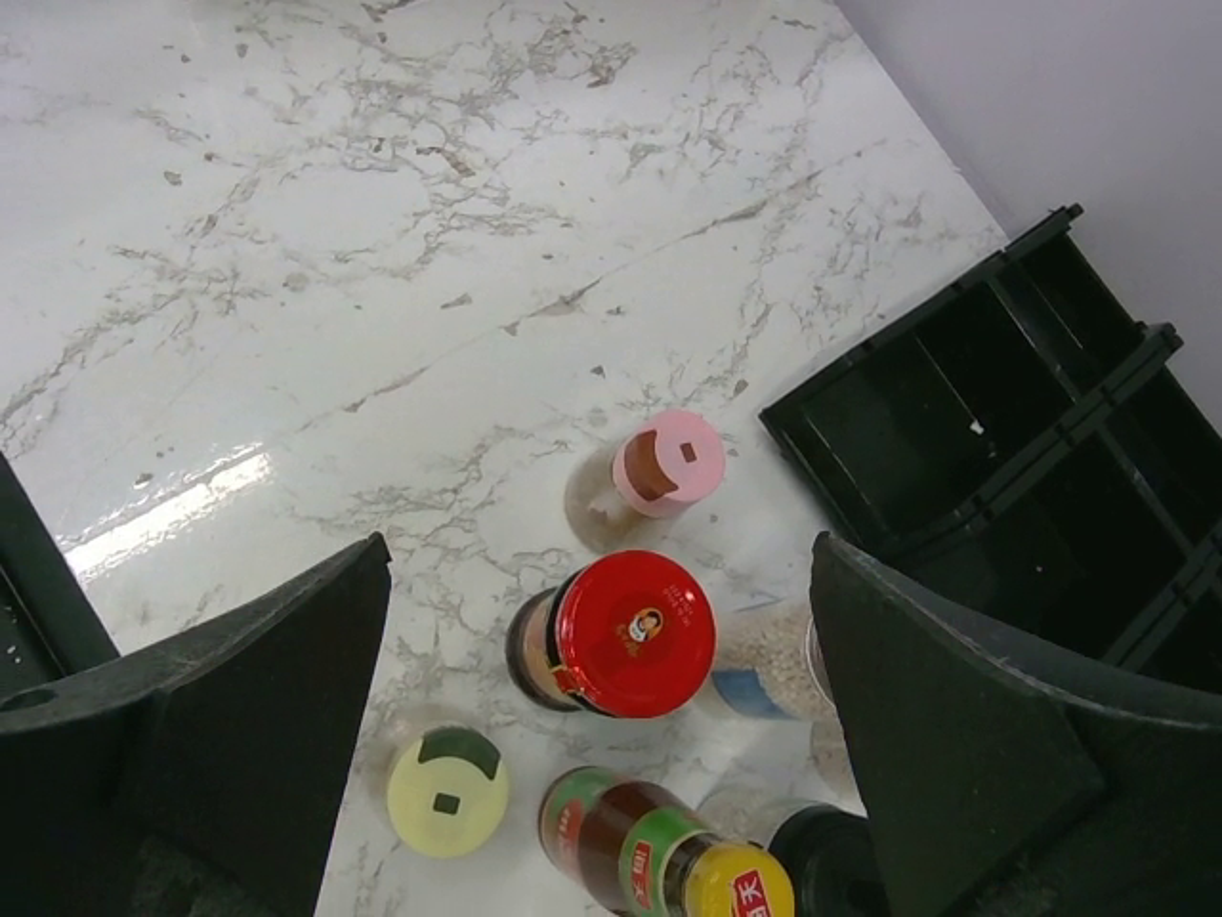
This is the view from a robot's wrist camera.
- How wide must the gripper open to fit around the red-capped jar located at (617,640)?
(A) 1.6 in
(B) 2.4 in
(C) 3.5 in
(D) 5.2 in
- B
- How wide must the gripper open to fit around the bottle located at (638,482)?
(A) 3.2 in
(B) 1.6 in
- B
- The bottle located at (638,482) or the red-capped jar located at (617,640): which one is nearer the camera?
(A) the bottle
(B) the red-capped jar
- B
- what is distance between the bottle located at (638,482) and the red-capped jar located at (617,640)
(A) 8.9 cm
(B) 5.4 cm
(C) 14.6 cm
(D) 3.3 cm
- A
